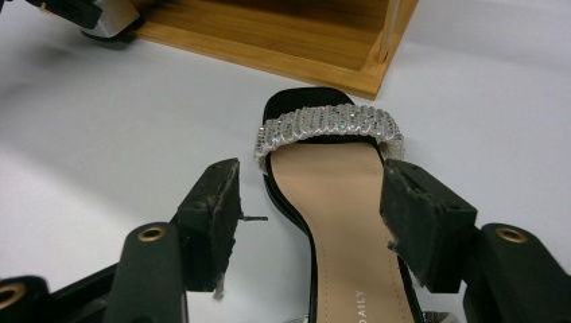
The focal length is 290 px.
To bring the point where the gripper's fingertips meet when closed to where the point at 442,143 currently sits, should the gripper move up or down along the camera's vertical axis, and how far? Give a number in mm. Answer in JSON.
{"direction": "up", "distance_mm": 20}

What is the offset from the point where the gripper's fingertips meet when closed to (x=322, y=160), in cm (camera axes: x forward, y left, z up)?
(9.6, -1.8, 0.7)

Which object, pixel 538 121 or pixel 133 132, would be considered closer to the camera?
pixel 538 121

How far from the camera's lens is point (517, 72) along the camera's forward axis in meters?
0.247

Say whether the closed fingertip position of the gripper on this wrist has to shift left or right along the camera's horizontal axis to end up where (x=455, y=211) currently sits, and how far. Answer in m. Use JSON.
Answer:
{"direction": "right", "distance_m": 0.031}

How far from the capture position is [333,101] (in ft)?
0.743

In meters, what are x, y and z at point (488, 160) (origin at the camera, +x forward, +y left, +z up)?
(0.210, -0.147, 0.000)

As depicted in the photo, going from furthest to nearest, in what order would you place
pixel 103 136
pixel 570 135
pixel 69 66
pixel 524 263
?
pixel 69 66 → pixel 103 136 → pixel 570 135 → pixel 524 263

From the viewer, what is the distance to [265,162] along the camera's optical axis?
0.689 feet

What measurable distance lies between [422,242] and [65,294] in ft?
0.275

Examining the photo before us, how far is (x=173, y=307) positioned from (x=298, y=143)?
0.580 ft

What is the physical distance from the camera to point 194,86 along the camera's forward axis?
0.932 feet

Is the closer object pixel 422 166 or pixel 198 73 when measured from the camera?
pixel 422 166

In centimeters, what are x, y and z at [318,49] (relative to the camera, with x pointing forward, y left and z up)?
(28.5, -3.3, 10.9)

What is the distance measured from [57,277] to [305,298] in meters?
0.173

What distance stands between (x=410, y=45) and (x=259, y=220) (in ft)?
0.718

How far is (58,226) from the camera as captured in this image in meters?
0.223

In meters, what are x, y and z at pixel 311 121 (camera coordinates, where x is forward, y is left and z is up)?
(0.186, -0.017, 0.025)

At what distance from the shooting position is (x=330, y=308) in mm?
135

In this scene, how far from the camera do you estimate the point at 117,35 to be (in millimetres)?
326

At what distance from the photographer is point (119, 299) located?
5.0 cm

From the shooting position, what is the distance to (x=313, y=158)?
21.0 cm

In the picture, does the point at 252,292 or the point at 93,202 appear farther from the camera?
the point at 93,202

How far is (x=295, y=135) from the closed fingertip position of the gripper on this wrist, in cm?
7.7

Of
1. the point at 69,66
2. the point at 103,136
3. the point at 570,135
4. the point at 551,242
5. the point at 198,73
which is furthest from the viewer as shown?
the point at 69,66

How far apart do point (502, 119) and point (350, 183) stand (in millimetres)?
138

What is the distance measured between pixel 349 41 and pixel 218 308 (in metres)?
0.257
